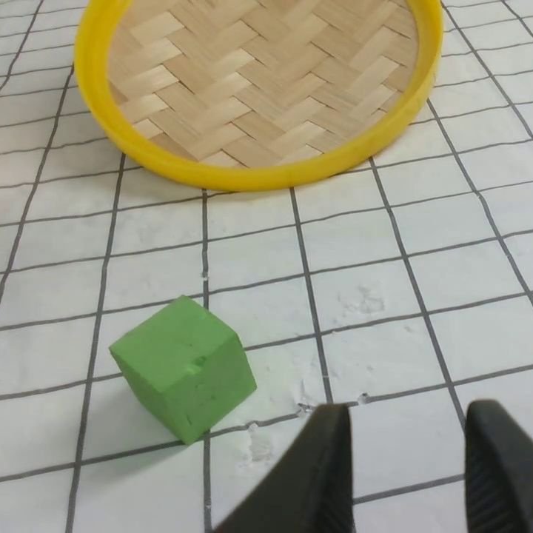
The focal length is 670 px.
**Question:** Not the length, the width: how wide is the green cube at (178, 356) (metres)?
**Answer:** 0.044 m

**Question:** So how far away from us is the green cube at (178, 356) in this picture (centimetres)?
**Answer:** 22.9 cm

